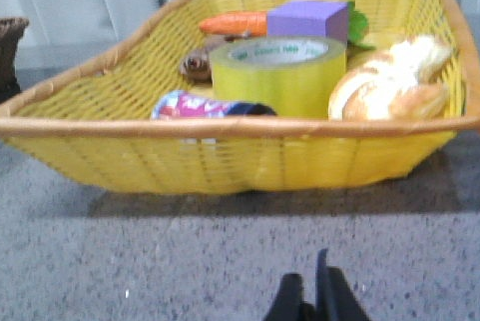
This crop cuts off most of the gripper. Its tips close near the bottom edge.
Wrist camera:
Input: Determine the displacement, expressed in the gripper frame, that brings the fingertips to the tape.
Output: 1.6cm to the left, 1.4cm up and 26.2cm forward, gripper frame.
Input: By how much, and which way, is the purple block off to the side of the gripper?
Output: 1.0cm to the left, more or less.
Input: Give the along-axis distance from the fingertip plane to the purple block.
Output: 36.5cm more.
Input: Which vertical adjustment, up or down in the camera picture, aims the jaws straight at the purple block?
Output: The answer is up.
